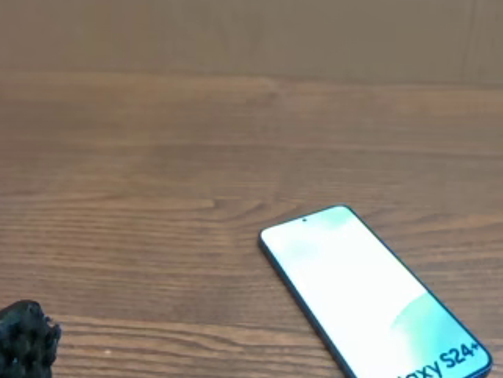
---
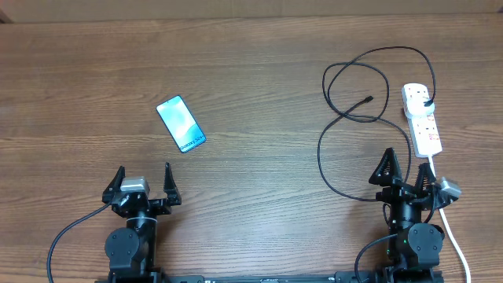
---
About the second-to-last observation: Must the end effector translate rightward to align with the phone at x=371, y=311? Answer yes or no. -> yes
